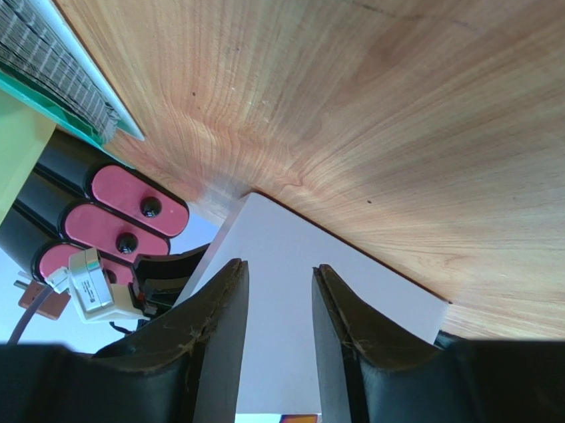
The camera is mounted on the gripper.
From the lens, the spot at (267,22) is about 77 mm away.
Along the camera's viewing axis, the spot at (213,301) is 98 mm out.
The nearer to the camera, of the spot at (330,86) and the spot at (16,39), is the spot at (330,86).
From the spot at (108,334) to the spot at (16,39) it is 934 mm.
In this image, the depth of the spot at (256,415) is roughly 249 mm.
